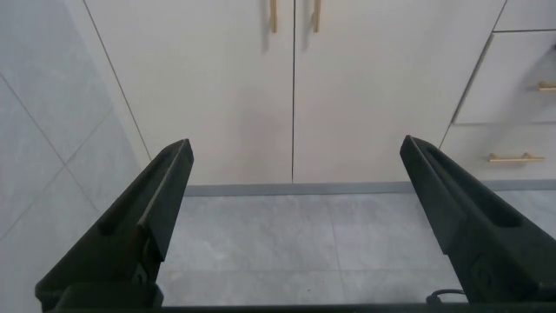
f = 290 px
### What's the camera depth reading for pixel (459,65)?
62.3 centimeters.

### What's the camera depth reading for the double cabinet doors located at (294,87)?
65.5 centimeters.

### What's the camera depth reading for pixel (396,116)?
70.9 centimeters.

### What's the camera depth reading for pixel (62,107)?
50.3 centimeters.

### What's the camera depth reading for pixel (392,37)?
57.9 centimeters.

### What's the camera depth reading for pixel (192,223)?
90.0 centimeters.

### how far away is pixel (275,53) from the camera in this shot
60.0 centimeters.

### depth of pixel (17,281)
40.5 centimeters.

